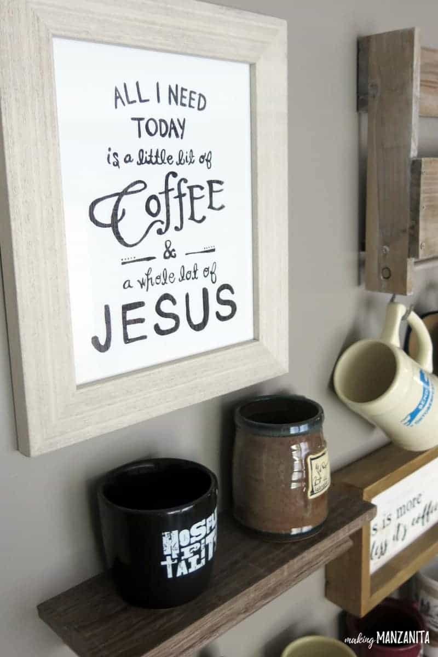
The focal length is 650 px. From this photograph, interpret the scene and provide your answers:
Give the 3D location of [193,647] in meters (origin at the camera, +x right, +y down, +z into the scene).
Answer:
(-0.02, 0.26, 0.53)

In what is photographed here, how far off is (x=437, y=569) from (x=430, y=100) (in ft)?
2.43

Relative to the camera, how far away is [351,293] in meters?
0.81

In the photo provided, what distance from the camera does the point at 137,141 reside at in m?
0.53

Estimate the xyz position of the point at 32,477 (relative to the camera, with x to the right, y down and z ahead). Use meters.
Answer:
(-0.15, 0.12, 0.53)

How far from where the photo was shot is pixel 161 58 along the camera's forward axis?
539 mm

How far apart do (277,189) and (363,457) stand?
16.1 inches

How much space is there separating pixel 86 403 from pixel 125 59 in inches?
10.8

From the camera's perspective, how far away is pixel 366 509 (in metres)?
0.70

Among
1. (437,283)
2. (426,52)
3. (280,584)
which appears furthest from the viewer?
(437,283)

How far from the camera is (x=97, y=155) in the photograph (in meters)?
0.51

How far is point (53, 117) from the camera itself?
470 mm

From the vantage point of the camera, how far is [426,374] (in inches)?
31.2

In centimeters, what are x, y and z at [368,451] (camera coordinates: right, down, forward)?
(20, 17, 88)

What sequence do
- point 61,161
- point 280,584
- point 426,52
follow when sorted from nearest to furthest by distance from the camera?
point 61,161
point 280,584
point 426,52

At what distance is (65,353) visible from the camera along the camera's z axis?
50cm

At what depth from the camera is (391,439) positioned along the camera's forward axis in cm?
83

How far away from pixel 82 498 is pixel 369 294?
453mm

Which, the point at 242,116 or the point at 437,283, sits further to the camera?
the point at 437,283

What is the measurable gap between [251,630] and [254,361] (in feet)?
1.14

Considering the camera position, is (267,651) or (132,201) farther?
(267,651)

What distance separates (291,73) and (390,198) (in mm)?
184

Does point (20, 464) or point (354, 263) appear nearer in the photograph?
point (20, 464)
